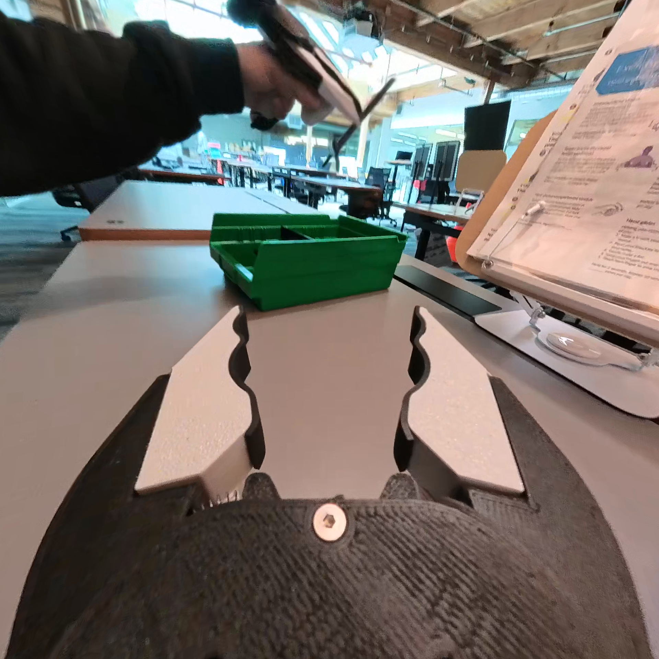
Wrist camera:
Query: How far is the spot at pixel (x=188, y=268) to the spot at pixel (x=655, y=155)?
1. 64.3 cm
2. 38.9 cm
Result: 1
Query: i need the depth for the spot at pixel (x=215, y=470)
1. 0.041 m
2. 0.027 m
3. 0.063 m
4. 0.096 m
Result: 3
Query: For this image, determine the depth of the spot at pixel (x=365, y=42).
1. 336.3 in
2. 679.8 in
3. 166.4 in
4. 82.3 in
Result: 3
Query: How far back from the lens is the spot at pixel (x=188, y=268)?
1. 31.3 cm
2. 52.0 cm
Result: 2
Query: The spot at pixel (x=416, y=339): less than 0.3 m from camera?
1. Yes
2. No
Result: 1
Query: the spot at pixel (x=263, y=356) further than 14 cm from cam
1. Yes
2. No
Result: 1
